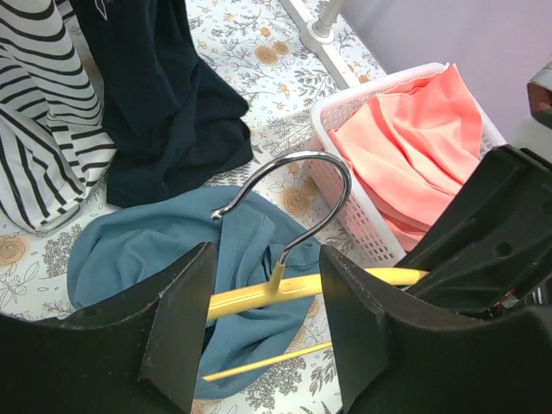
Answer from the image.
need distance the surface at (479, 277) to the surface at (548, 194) 0.065 m
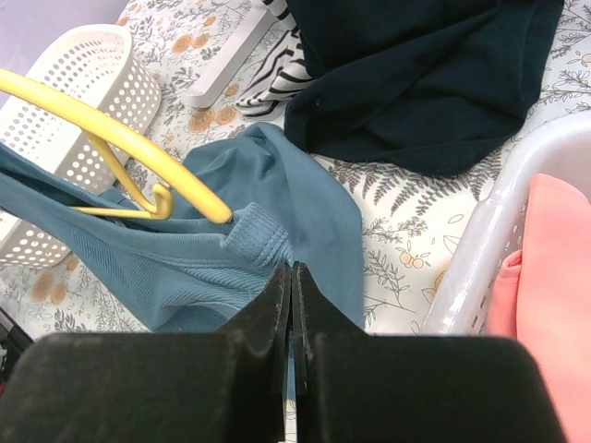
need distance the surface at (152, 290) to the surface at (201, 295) 0.046 m
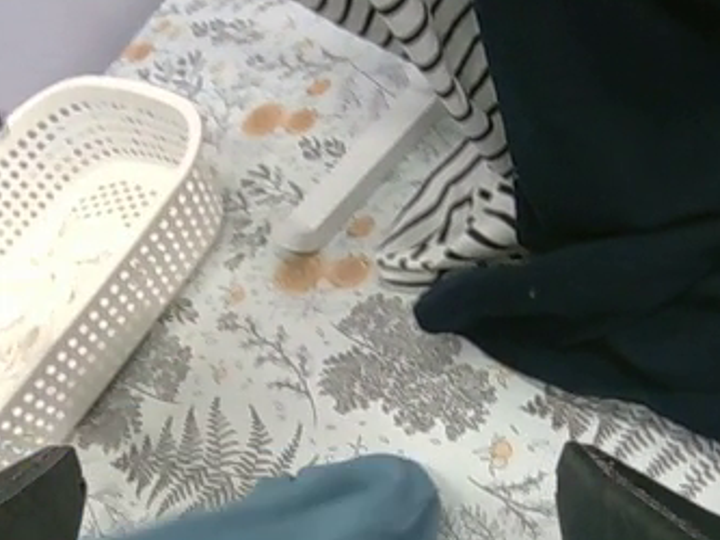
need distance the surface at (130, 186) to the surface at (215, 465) 0.302 m
